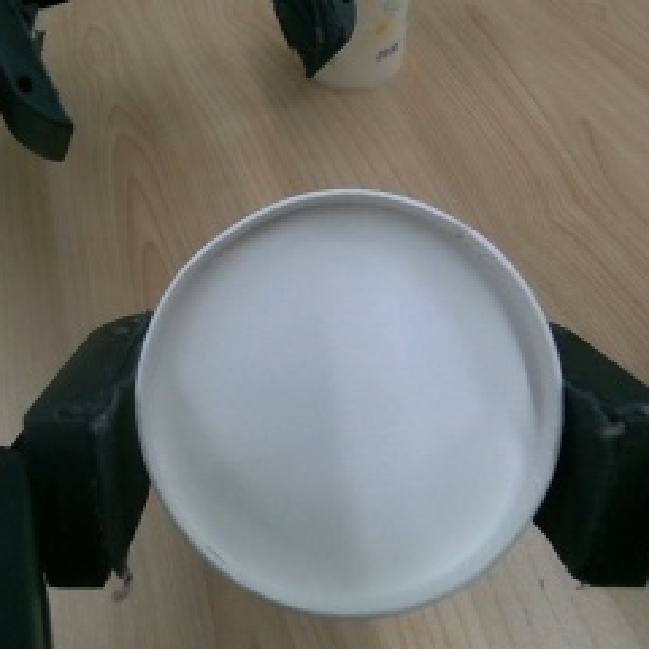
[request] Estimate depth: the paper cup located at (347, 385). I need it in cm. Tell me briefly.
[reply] Measured from the camera, the paper cup located at (347, 385) is 7.8 cm away.
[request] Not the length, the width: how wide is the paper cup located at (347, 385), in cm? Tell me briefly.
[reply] The paper cup located at (347, 385) is approximately 5.4 cm in width.
